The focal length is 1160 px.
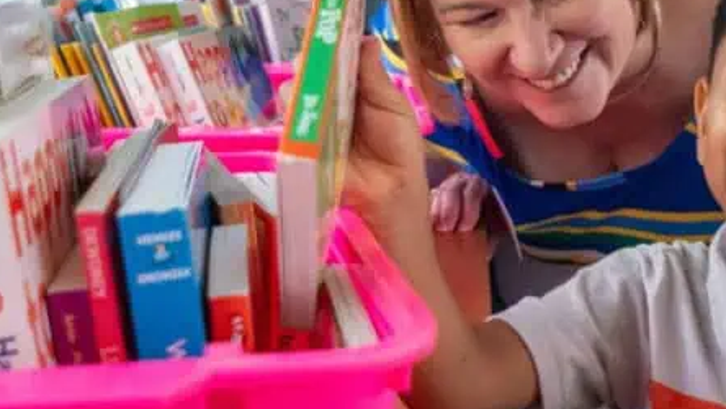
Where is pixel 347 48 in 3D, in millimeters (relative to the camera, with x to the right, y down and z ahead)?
(-8, -82, 607)

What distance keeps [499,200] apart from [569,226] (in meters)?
0.10

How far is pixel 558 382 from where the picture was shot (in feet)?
2.83

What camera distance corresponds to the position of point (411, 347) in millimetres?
494

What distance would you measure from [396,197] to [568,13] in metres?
0.38

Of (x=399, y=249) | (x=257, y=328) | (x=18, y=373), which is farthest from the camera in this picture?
(x=399, y=249)

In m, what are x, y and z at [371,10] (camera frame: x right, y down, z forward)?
(0.02, -0.34, 2.04)

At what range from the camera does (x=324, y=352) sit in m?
0.49

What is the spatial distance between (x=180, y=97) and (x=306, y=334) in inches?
28.8

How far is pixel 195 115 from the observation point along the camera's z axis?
1.30 meters

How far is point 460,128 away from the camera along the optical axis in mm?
1263

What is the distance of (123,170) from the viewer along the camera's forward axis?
23.8 inches

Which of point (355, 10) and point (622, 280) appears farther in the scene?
point (622, 280)

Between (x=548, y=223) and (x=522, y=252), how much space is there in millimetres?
42

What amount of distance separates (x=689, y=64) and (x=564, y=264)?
283 mm

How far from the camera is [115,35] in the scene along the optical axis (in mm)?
1239

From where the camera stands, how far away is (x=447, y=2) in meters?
1.09

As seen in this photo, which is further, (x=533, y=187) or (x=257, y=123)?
(x=257, y=123)

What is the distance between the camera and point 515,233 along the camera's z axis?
1.21 metres

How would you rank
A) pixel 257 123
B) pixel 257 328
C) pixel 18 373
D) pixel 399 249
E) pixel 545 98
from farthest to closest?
1. pixel 257 123
2. pixel 545 98
3. pixel 399 249
4. pixel 257 328
5. pixel 18 373

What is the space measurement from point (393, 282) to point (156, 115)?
0.68m

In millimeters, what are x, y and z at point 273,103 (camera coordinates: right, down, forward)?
(-118, -134, 1549)

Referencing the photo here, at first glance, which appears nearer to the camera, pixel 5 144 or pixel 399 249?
pixel 5 144
